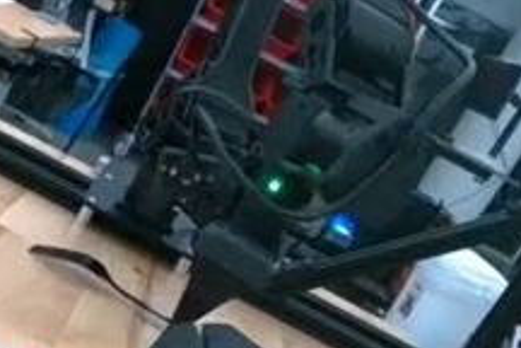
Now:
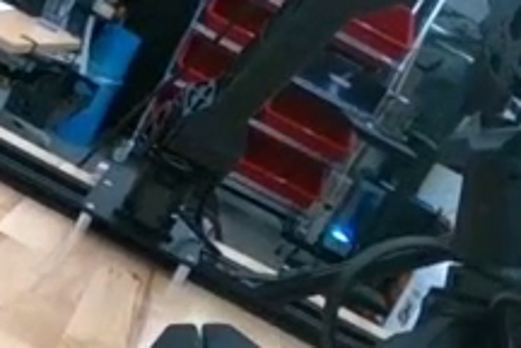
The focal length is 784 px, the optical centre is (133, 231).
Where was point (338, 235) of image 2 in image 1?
[340, 228]
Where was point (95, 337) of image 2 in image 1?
[97, 329]
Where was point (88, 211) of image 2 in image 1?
[89, 204]
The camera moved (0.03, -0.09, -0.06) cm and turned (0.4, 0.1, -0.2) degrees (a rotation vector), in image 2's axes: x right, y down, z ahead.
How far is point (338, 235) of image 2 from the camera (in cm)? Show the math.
In image 1: (340, 228)
Lens distortion: small
Without the rotation = (340, 228) rotated by (-0.4, -0.1, 0.2) degrees = (339, 234)
Parallax in x = 339 - 338 = 1 px, too small to triangulate
Estimated depth ≈ 349.9 cm
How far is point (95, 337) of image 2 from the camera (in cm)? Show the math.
In image 1: (97, 329)
Lens distortion: small
Without the rotation = (97, 329) rotated by (-0.4, -0.1, 0.2) degrees = (95, 334)
Parallax in y = 334 - 337 = -3 px, too small to triangulate
Estimated depth ≈ 56.8 cm
